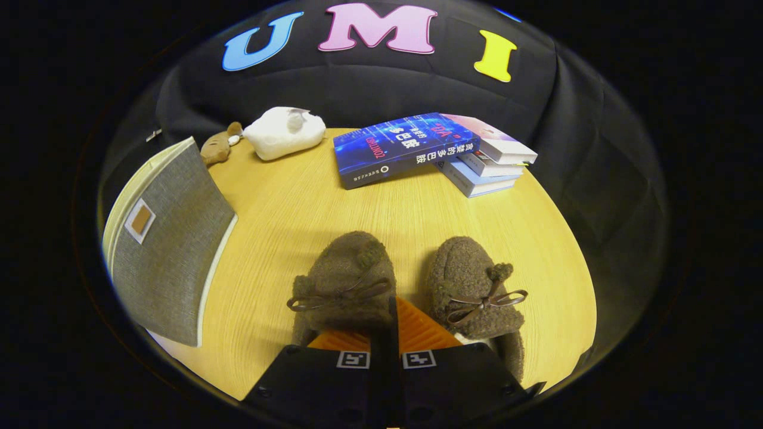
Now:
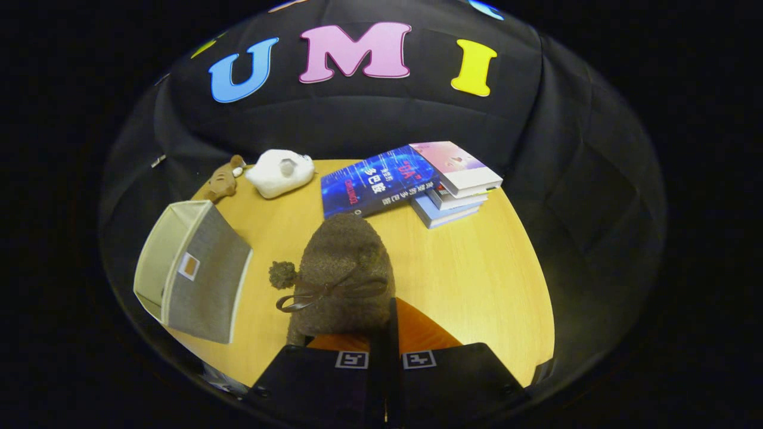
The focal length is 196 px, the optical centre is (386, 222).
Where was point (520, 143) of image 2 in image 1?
[537, 132]
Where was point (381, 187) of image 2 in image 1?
[414, 143]
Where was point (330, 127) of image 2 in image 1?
[345, 94]
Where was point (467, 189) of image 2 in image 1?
[509, 155]
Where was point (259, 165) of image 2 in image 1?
[260, 120]
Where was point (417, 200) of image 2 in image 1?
[453, 164]
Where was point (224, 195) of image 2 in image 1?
[215, 161]
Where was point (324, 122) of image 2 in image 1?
[339, 89]
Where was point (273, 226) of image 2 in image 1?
[268, 188]
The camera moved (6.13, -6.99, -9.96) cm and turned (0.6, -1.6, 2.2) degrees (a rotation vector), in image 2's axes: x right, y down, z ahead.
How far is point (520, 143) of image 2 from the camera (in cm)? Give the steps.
In image 1: (537, 132)
Lens distortion: too large to triangulate
Depth by eye ~ 68.9 cm
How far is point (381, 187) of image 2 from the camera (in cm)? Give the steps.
In image 1: (414, 143)
Lens distortion: too large to triangulate
Depth by eye ~ 41.5 cm
